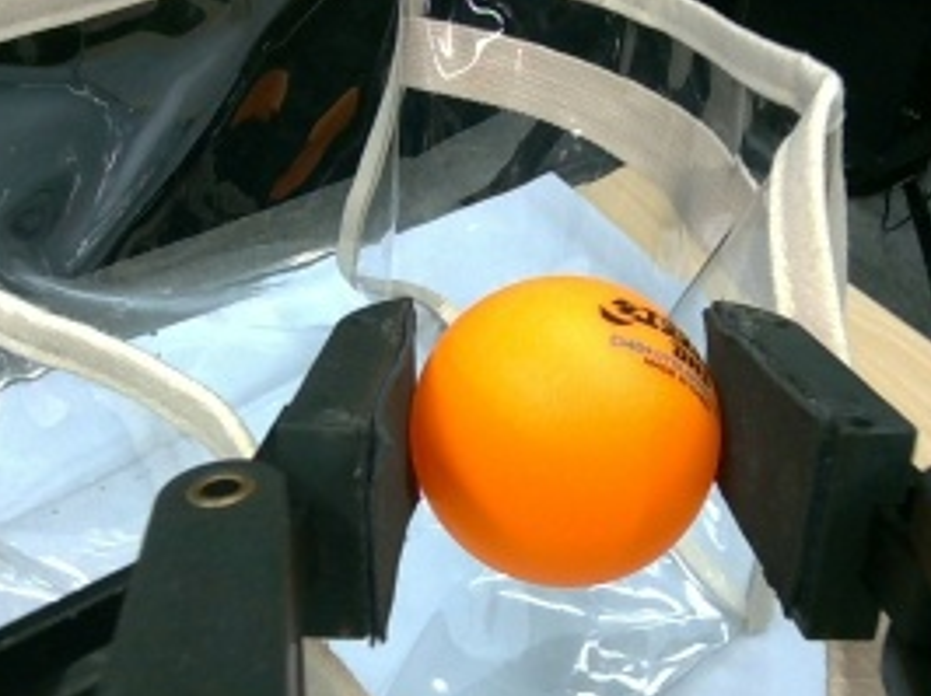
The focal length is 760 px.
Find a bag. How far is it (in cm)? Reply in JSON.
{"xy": [117, 166], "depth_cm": 23.7}
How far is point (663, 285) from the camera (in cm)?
40.3
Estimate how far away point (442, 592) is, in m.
0.286
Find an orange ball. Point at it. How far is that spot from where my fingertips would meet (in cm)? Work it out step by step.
Where the fingertips would meet: pixel (559, 361), depth ≈ 11.2 cm
Orange ball: pixel (565, 431), depth ≈ 8.3 cm
Forward = object depth − fingertip depth = 8.3 − 11.2 = -2.9 cm
Right of the fingertips ≈ -0.2 cm
Down from the fingertips ≈ 0.6 cm
Total distance = √(forward² + right² + down²) = √((-2.9)² + (-0.2)² + 0.6²) = 3.0 cm
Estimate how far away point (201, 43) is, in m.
0.232
